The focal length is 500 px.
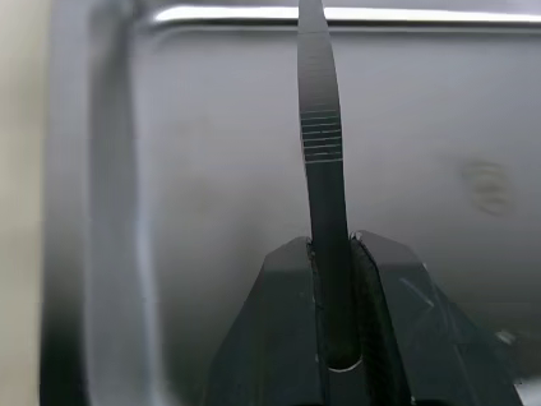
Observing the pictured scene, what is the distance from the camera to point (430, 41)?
0.243 meters

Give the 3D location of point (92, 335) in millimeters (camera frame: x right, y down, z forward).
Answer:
(-46, 34, 130)

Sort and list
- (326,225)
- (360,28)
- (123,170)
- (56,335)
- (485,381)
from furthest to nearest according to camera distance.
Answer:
1. (360,28)
2. (123,170)
3. (56,335)
4. (326,225)
5. (485,381)

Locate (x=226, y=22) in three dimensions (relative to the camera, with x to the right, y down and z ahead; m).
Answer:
(-0.019, -0.078, 0.217)

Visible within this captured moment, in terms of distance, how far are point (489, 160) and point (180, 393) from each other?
0.153 meters

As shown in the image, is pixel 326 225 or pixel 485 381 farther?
pixel 326 225

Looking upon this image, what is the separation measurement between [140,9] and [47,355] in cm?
13.7

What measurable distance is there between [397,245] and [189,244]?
0.093 meters

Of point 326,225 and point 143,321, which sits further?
point 143,321

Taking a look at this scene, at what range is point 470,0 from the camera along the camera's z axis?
24.3cm

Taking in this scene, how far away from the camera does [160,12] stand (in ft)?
0.666

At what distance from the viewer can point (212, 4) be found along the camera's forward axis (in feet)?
0.697

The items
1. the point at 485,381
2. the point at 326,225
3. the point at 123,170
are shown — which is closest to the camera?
the point at 485,381

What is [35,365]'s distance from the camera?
5.47 inches

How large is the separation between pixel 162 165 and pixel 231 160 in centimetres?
2.6

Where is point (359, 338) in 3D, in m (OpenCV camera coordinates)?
(0.016, 0.024, 0.087)

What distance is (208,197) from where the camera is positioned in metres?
0.177

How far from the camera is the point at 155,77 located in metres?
0.196

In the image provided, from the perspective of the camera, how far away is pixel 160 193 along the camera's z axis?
0.560 feet

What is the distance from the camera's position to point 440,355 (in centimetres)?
6.2

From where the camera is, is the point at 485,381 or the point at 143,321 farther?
the point at 143,321

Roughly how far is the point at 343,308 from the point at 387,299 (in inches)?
0.76
